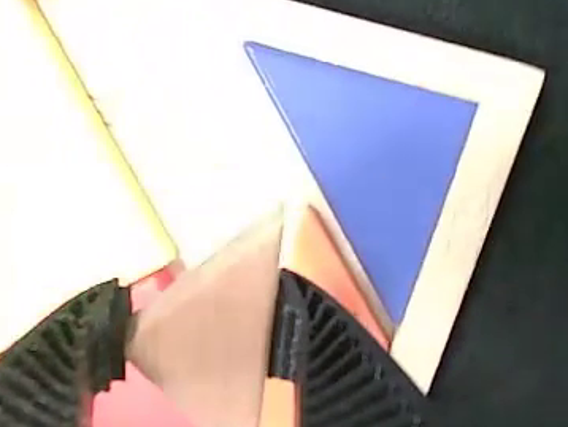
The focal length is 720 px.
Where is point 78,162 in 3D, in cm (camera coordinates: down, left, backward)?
(-1.2, 4.7, -16.2)

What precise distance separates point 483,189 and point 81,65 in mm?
91

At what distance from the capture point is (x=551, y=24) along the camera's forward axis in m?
0.156

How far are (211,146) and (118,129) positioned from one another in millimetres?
22

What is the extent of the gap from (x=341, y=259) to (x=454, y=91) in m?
0.043

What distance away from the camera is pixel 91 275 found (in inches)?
6.56

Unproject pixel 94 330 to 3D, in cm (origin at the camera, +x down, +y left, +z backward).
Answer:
(1.8, 3.0, -11.1)

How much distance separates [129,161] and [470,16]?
0.264ft

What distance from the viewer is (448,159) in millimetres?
153

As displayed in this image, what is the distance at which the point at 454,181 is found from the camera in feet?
0.505

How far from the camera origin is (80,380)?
0.331 feet

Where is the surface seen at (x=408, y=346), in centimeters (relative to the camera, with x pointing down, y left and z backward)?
(3.0, -2.8, -16.4)

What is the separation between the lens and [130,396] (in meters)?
0.171

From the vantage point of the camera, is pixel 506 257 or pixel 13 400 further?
pixel 506 257

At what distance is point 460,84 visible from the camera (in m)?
0.152

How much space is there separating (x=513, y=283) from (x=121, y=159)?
0.304 ft

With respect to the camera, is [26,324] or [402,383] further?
[26,324]

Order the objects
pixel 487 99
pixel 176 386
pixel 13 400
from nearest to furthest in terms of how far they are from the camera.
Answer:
pixel 13 400 → pixel 176 386 → pixel 487 99

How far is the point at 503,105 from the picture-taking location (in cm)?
15.1

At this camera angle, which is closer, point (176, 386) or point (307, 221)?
point (176, 386)

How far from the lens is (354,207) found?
0.159 m

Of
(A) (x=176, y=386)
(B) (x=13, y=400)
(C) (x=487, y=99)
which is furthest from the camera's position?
(C) (x=487, y=99)

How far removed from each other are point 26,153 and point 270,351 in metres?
0.080
